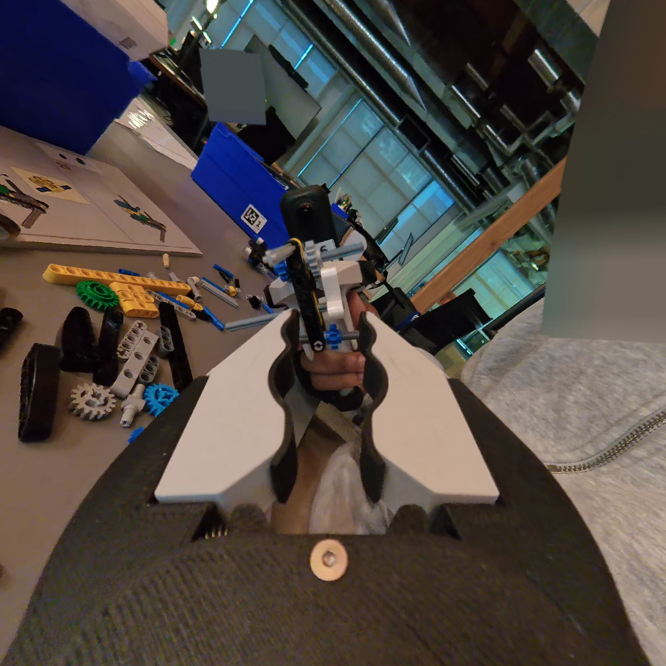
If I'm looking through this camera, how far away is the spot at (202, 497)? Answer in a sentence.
The camera sees the spot at (202, 497) at a depth of 0.062 m.
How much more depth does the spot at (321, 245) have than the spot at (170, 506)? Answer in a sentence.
The camera's distance to the spot at (321, 245) is greater than its distance to the spot at (170, 506) by 0.246 m.
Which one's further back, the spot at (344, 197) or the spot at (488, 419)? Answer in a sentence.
Seen from the camera, of the spot at (344, 197) and the spot at (488, 419) the further one is the spot at (344, 197).
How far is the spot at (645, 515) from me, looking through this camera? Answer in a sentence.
The spot at (645, 515) appears at a camera distance of 0.141 m.
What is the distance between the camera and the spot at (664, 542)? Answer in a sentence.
From the viewpoint of this photo, the spot at (664, 542) is 0.130 m away.
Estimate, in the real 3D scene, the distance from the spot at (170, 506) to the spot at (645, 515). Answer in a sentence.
The actual distance between the spot at (170, 506) and the spot at (645, 515) is close to 0.198 m.
